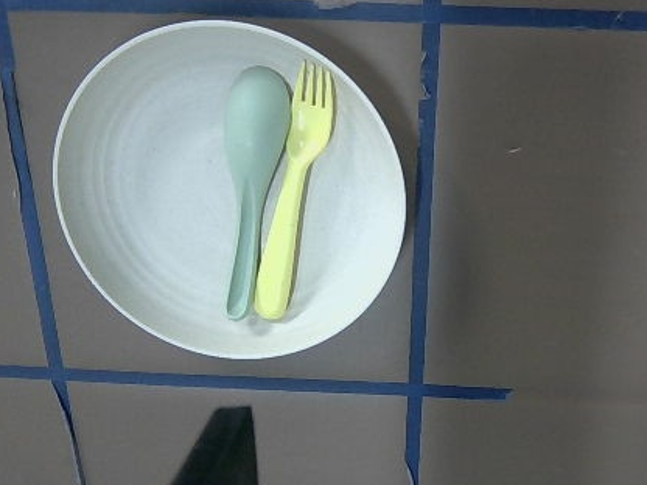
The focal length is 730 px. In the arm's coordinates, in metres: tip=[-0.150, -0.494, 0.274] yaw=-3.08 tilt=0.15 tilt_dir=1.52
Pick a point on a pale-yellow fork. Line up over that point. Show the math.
Pale-yellow fork: at (291, 209)
Where the gripper would land: (456, 146)
Gap right in the image ≈ -0.095 m
Gap up in the image ≈ -0.033 m
Image right, in the arm's axes = (cos(yaw), sin(yaw)) = (cos(-3.08), sin(-3.08)) = (-0.998, -0.062)
Image up, in the arm's axes = (-sin(yaw), cos(yaw)) = (0.062, -0.998)
Move = gap right * image right + gap up * image up = -0.095 * (-0.998, -0.062) + (-0.033) * (0.062, -0.998) = (0.093, 0.039) m
New position = tip + move = (-0.150, -0.494) + (0.093, 0.039) = (-0.057, -0.455) m
Distance to move = sqrt(0.093^2 + 0.039^2) = 0.101 m
Lined up to begin with (within 0.02 m)? 0.101 >= 0.02, so no
